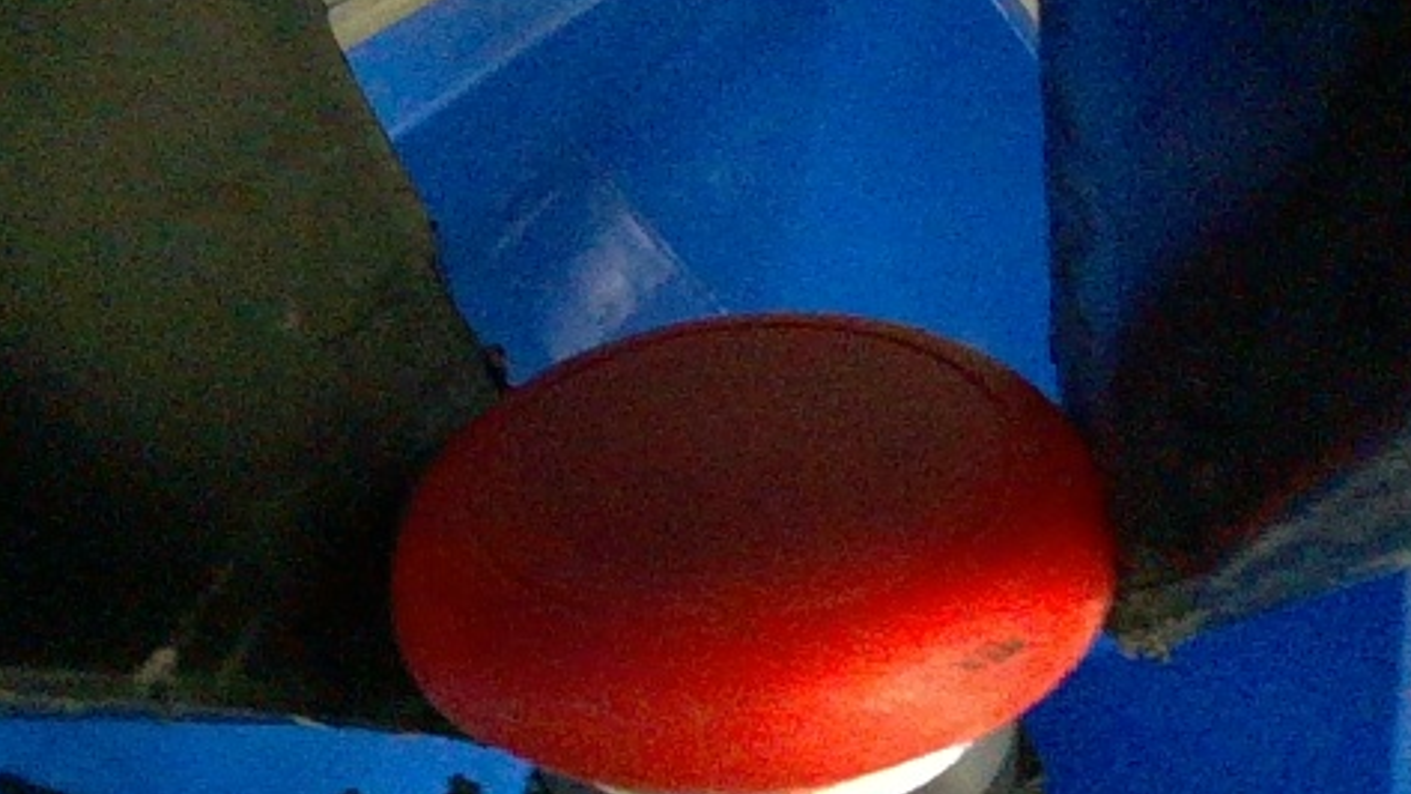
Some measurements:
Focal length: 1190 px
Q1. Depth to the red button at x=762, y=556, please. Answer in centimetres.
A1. Approx. 6.3 cm.

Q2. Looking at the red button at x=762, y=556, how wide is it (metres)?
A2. Approx. 0.041 m.

